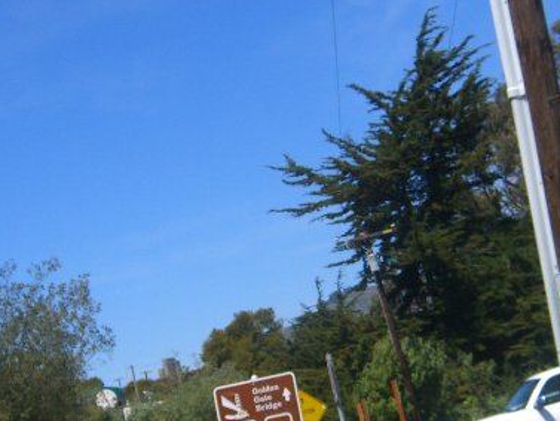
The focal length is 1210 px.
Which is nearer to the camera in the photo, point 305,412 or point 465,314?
point 305,412

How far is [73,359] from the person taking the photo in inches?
1780

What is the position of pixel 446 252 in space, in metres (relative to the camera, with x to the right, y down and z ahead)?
(6.92, 1.73, 49.93)

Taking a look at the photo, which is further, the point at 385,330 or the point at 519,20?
the point at 385,330

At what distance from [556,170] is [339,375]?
42.8 meters

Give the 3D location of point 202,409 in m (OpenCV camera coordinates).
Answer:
(-4.38, 11.31, 68.60)

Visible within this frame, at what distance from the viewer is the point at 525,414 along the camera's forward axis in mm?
22221

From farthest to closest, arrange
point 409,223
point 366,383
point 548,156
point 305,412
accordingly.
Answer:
point 409,223 → point 366,383 → point 305,412 → point 548,156

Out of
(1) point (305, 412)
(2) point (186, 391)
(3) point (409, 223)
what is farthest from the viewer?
(2) point (186, 391)

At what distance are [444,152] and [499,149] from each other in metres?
2.37

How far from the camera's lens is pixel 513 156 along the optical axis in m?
50.5

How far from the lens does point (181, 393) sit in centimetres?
6946

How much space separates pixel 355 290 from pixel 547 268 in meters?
44.3

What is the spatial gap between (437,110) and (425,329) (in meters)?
9.30

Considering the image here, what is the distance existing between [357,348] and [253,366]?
29.3 m

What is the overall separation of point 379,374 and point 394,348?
2.50m

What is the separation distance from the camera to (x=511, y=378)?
47545 millimetres

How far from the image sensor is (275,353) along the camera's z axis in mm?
56757

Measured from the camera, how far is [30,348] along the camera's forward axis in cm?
4410

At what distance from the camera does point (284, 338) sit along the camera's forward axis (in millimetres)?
57510

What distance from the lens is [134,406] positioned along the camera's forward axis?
63381mm

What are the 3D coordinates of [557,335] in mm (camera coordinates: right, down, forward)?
(1707, 766, 7319)

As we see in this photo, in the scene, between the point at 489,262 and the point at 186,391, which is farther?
the point at 186,391
